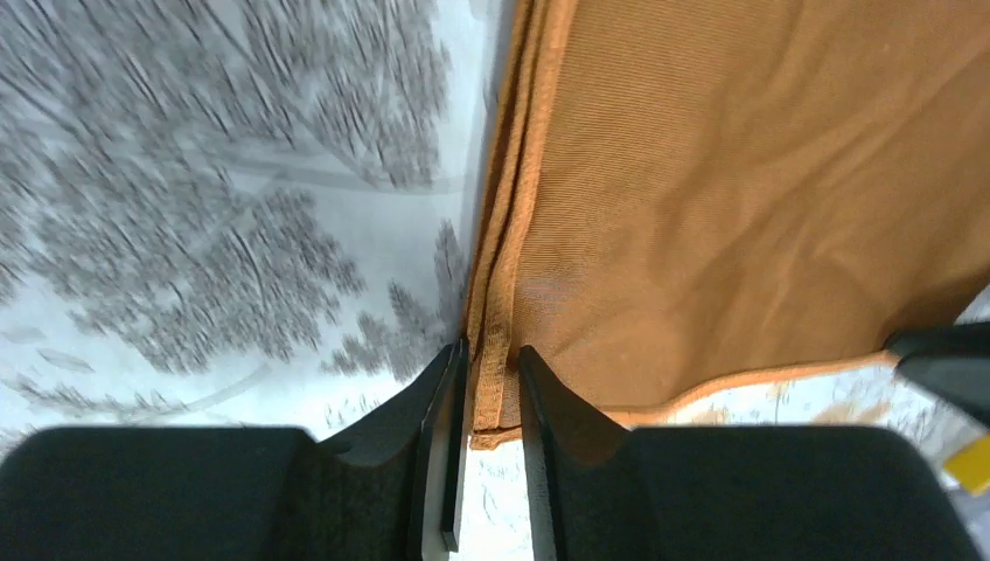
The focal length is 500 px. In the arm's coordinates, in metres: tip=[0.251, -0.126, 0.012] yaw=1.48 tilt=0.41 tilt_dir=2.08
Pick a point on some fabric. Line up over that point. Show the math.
Fabric: pixel (737, 205)
Spot straight below the gripper: (490, 349)
Gap right in the picture ≈ 0.079 m
Gap up in the picture ≈ 0.033 m
Picture right, in the arm's axes = (cos(yaw), sin(yaw)) = (cos(1.48), sin(1.48)) = (0.091, 0.996)
Picture up, in the arm's axes = (-sin(yaw), cos(yaw)) = (-0.996, 0.091)
Move = gap right · picture right + gap up · picture up = 0.079 · (0.091, 0.996) + 0.033 · (-0.996, 0.091) = (-0.026, 0.082) m
Goal = tip + move = (0.251, -0.126) + (-0.026, 0.082) = (0.225, -0.044) m
Length of the move = √((-0.026)² + 0.082²) = 0.086 m
Lined up already (within 0.02 m)? 0.086 ≥ 0.02, so no
